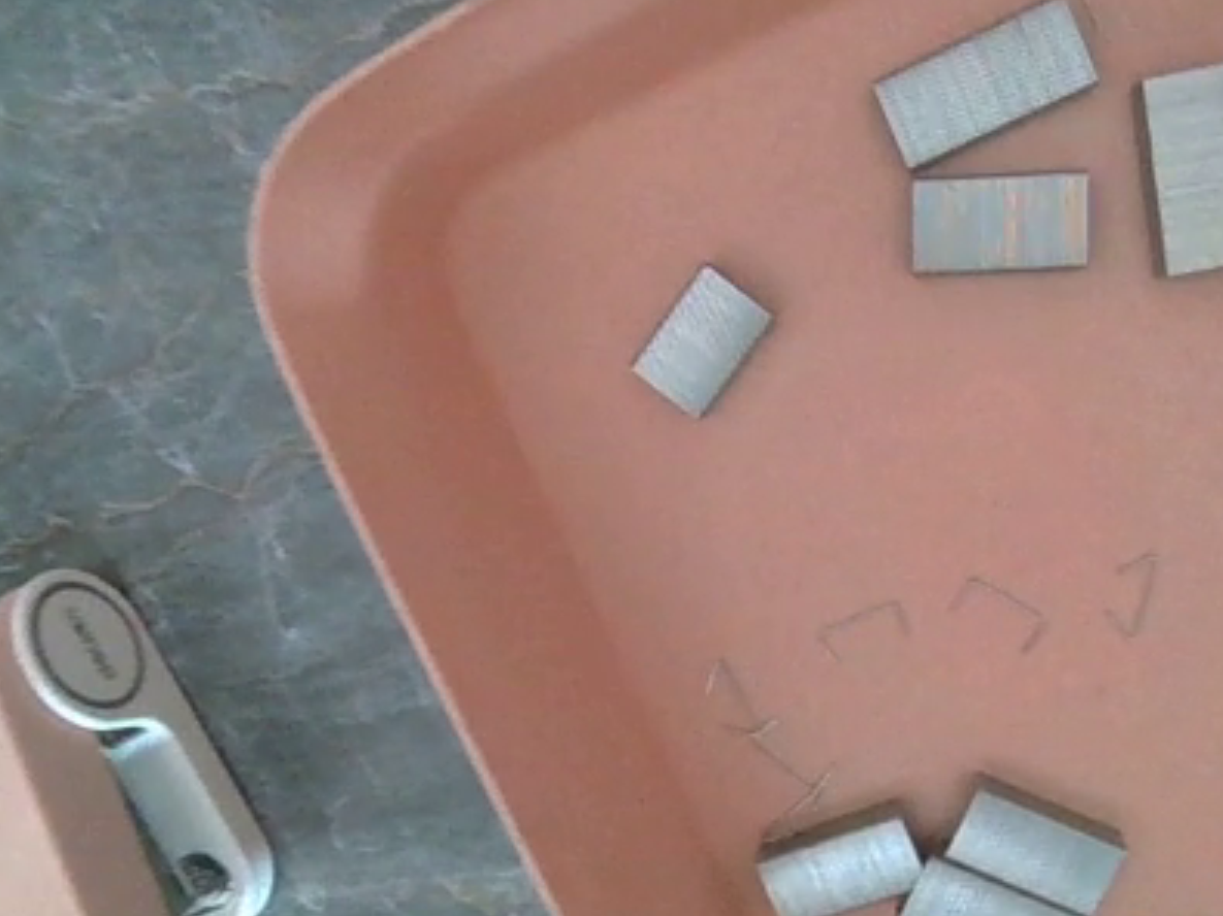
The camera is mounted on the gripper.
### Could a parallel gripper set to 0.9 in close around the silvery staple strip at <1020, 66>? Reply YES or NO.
YES

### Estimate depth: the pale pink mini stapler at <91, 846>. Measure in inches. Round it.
7 in

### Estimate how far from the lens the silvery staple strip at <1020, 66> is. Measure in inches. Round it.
6 in

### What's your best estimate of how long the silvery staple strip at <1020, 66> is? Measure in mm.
27 mm

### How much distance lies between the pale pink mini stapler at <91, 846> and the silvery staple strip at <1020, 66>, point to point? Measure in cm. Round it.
17 cm

